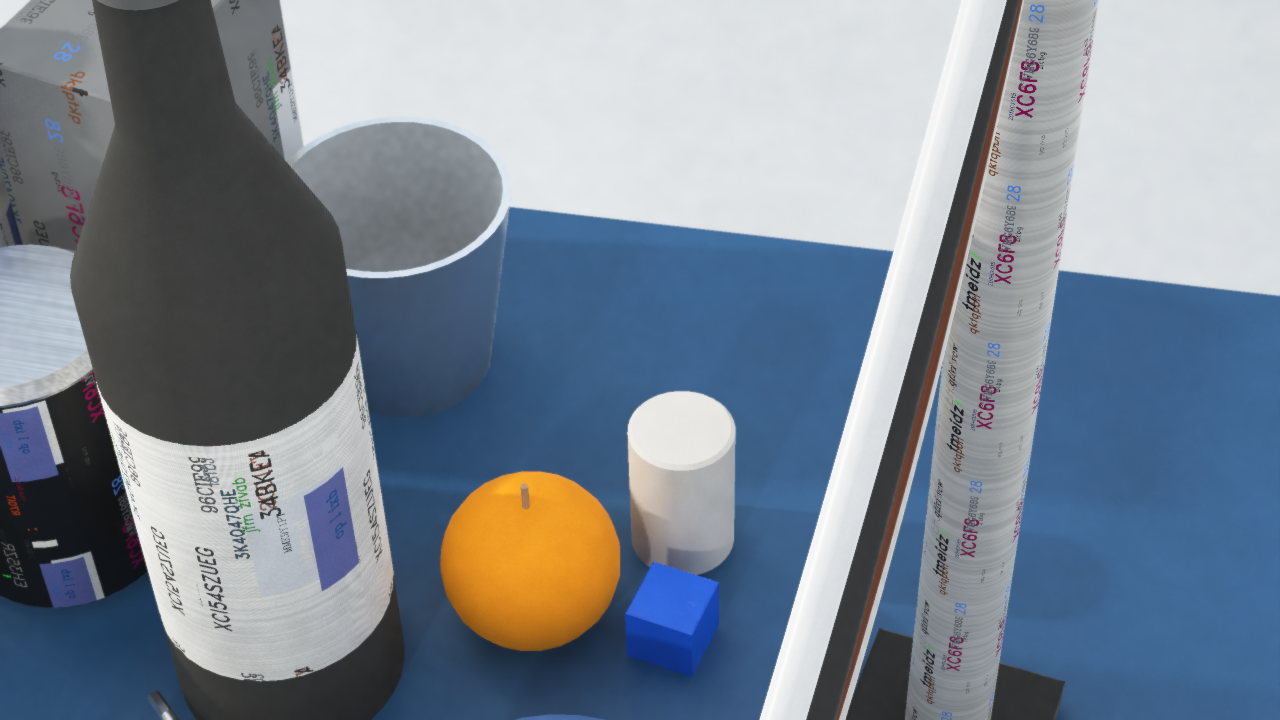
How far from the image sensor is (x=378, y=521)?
0.716 meters

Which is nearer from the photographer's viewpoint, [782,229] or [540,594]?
[540,594]

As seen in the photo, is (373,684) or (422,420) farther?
(422,420)

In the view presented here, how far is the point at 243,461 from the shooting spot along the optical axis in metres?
0.648

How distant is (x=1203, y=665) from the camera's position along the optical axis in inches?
30.18

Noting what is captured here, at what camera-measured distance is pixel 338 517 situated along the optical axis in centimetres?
68.6

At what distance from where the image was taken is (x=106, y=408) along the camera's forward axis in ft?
2.157

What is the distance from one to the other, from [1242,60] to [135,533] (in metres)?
1.829

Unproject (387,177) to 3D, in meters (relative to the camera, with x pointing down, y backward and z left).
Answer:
(-0.068, -0.856, 0.094)

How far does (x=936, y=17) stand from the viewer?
2447mm

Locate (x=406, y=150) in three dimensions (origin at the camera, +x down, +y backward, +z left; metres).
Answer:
(-0.078, -0.849, 0.087)

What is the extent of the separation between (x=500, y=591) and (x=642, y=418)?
0.078 meters

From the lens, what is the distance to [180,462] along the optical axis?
649mm

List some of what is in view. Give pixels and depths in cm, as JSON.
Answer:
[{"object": "cube", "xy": [672, 618], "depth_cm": 75.5}]

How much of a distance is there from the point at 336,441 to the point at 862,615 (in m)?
0.238

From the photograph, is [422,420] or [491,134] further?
[491,134]

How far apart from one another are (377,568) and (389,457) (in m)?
0.121

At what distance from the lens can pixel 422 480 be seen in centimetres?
83.1
